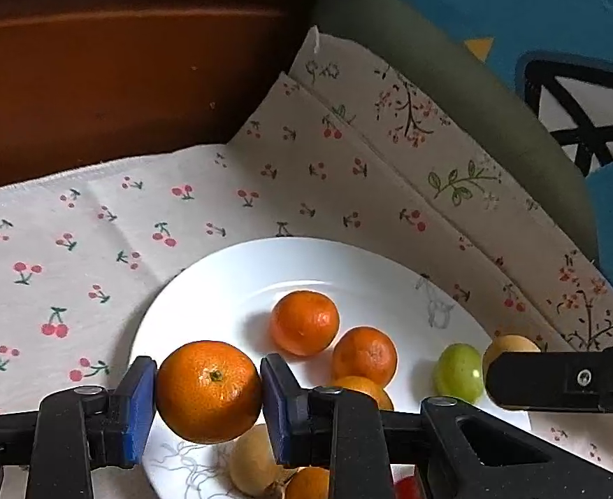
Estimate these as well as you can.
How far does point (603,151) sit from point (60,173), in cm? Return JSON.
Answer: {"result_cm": 31}
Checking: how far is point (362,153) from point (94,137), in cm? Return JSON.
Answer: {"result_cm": 17}
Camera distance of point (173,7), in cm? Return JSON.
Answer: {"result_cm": 28}
